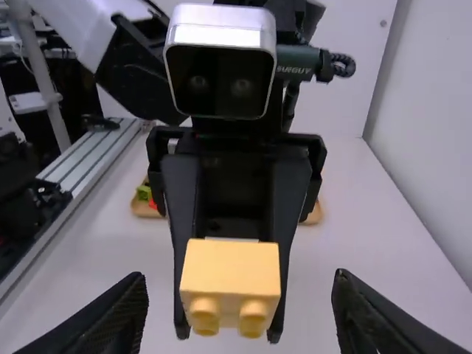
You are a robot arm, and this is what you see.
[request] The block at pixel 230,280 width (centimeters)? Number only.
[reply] 3.2
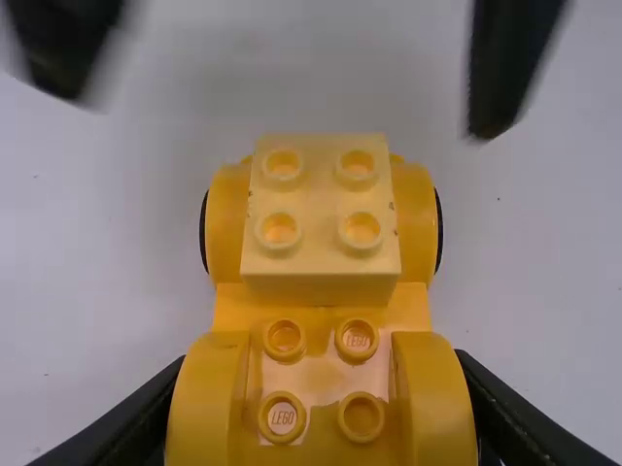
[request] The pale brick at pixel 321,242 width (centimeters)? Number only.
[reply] 3.1
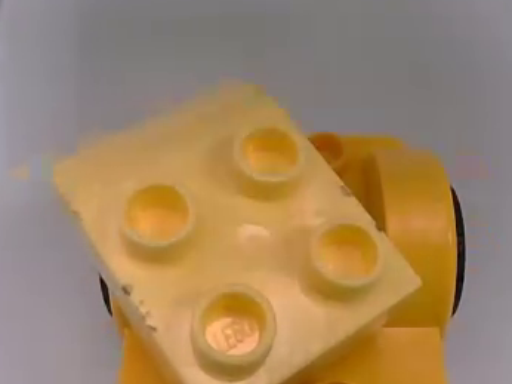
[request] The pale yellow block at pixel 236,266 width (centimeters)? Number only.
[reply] 3.3
